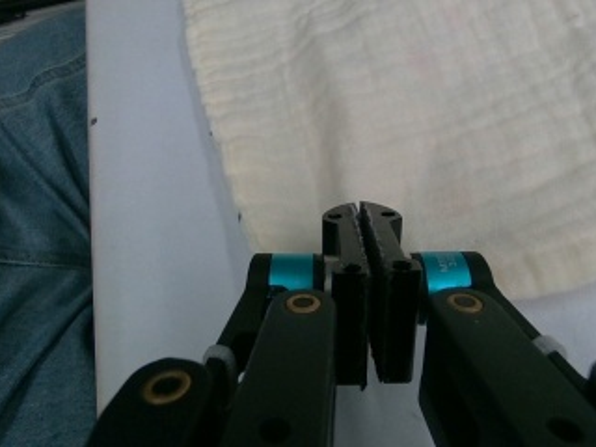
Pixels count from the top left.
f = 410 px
How far does the spot at (423, 203) lie from the point of view of this shot? -> 11.6 centimetres
I wonder if the spot at (291, 216) is further away from the camera than the spot at (548, 293). Return a boolean. -> true
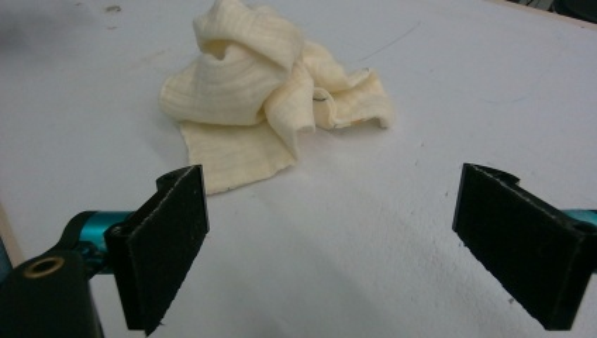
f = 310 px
How far does the spot at (154, 26) lie from the point of view of this shot? -> 33.6 centimetres
I wonder if the spot at (38, 33) is further away from the camera than the spot at (21, 154). Return a boolean. -> true
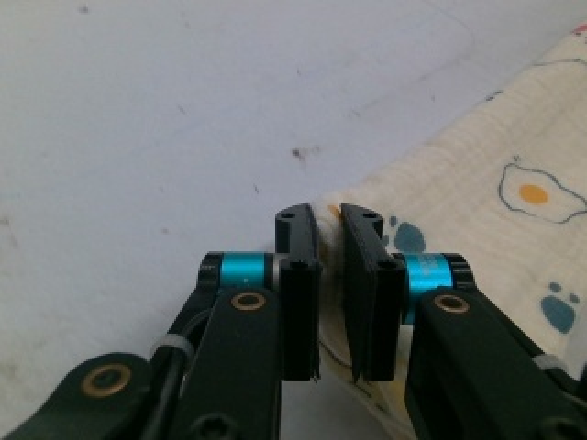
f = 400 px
How far does the spot at (155, 63) lie from the point of view of this shot? -> 19.9 centimetres
I wonder if the spot at (463, 338) is further away from the camera than the spot at (334, 132). Return a boolean. -> false
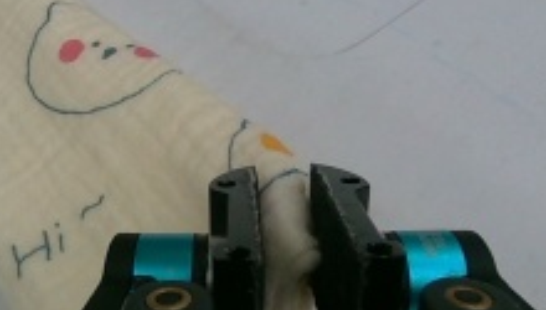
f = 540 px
How far does the spot at (341, 125) lie from the point of view of this shot? -> 16.9 centimetres
I wonder if the spot at (239, 90) is further away from the camera than the spot at (192, 97). Return a boolean. -> true
